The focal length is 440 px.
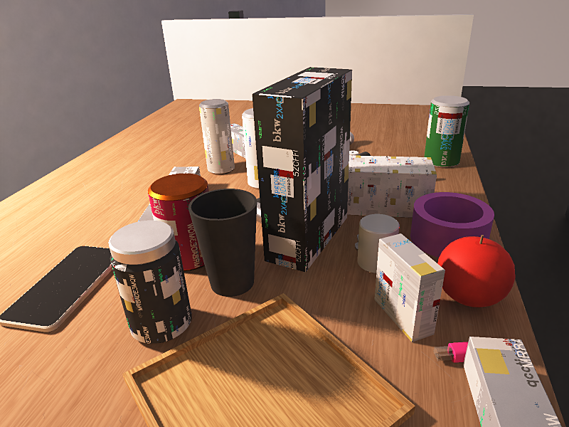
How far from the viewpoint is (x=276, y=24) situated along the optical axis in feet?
3.920

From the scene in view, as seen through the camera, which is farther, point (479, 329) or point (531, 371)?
point (479, 329)

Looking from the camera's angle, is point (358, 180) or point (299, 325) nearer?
point (299, 325)

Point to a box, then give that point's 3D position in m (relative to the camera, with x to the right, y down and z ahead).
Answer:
(303, 162), at (0.021, -0.056, 0.486)

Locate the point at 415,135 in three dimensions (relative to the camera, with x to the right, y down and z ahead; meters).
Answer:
(0.295, -0.176, 0.991)

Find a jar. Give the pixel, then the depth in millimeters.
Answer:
[151, 280], 417 millimeters

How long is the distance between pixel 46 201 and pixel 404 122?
80.4 centimetres

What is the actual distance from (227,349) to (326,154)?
25.9 cm

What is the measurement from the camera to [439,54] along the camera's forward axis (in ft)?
3.724

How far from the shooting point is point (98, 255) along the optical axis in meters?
0.598

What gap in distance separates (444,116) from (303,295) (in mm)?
457

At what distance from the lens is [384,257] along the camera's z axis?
46.5cm

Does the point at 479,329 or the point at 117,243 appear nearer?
the point at 117,243

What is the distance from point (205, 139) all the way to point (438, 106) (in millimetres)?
425

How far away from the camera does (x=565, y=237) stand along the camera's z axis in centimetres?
205.1

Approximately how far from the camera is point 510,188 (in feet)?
8.252

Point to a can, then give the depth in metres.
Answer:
(217,136), 0.799 metres

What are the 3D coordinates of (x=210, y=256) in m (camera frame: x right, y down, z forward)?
(-0.084, 0.048, 0.493)

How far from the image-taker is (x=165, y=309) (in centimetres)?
43.8

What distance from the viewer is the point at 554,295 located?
66.90 inches

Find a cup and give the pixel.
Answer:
[226,238]
